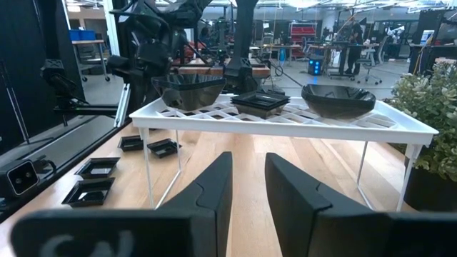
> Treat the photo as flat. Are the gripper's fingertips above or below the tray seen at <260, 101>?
Below
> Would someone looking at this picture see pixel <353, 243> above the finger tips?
No
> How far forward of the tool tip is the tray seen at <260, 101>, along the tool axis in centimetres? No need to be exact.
23 centimetres
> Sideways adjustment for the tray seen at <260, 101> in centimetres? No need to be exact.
Right by 3 centimetres
